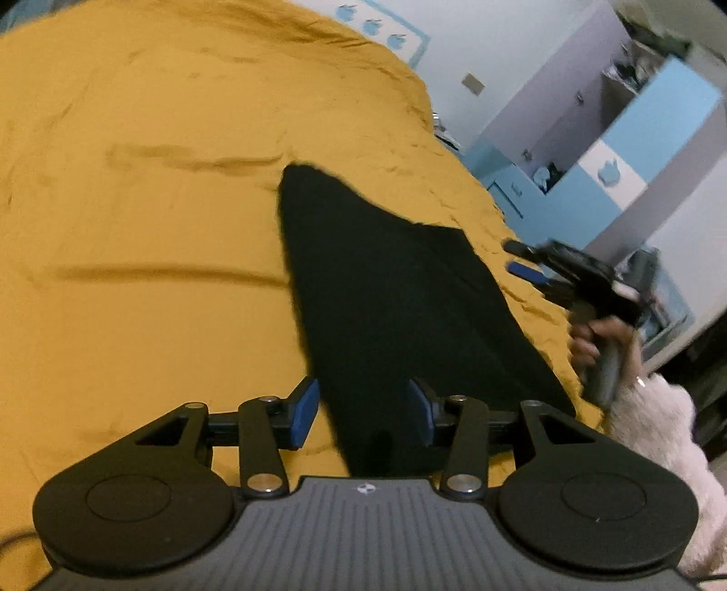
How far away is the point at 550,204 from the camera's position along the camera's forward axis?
1.66 metres

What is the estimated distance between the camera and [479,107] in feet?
6.56

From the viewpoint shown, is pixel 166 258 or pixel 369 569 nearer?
pixel 369 569

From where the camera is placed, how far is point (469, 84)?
184.8 centimetres

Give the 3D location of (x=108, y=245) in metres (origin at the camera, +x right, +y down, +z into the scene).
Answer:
(-0.208, -0.046, 0.213)

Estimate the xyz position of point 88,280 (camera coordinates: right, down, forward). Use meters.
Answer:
(-0.201, -0.016, 0.184)

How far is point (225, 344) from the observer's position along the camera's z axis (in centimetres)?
22.2

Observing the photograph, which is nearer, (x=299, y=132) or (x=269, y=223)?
(x=269, y=223)

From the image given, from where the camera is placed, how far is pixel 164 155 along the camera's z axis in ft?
1.04

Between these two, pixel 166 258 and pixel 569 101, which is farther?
pixel 569 101

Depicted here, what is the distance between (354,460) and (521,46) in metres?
2.49

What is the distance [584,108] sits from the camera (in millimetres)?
1605

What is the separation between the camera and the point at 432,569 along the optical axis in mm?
41

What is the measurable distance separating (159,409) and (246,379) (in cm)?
6.4

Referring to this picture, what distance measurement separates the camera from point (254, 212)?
34.3cm

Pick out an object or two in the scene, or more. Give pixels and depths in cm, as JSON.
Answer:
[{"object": "mustard bedspread", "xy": [136, 227], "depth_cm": 24.0}]

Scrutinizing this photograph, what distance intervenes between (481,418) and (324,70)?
1415 mm

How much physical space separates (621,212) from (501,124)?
859 mm
